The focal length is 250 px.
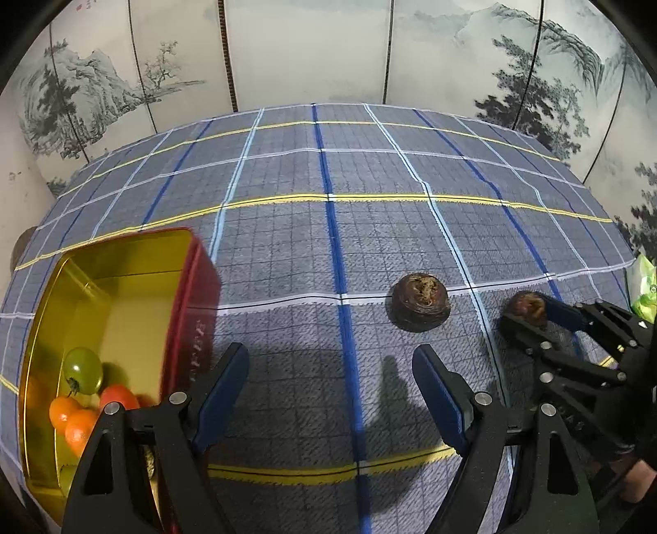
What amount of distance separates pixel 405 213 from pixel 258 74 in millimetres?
725

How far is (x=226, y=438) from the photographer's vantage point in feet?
0.38

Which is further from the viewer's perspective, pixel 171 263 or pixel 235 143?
pixel 235 143

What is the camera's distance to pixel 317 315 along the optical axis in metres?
0.16

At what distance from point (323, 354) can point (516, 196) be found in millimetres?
320

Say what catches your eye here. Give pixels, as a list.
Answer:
- green tomato [82,369]

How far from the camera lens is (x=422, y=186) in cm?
24.9

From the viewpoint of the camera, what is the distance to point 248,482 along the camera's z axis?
101 millimetres

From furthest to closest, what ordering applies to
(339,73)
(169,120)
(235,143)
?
(169,120) → (339,73) → (235,143)

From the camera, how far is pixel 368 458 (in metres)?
0.11

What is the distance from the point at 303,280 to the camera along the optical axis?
0.18 m

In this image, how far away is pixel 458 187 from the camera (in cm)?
25.5

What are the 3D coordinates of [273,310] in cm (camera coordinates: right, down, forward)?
(-3.7, 2.2, 16.6)

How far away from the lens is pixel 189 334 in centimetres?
12.1

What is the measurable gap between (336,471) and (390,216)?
0.20m

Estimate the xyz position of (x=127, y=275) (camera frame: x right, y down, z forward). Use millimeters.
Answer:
(-188, -2, 180)

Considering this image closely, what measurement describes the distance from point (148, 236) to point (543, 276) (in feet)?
1.14

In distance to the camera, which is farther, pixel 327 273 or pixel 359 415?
pixel 327 273
